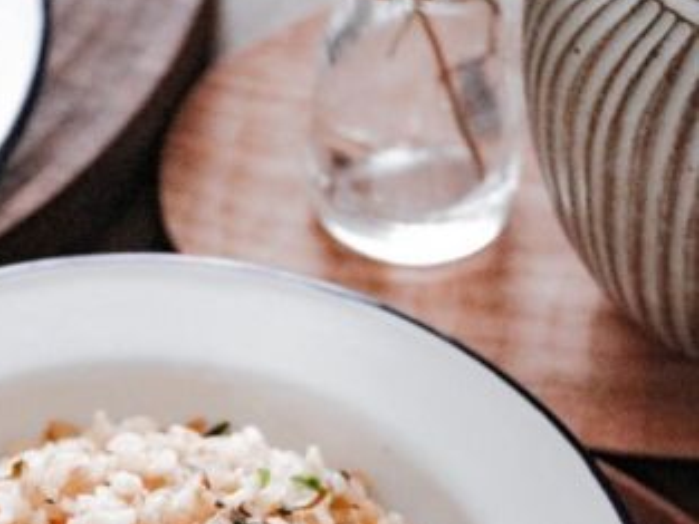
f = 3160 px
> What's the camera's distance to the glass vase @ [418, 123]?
0.927 m
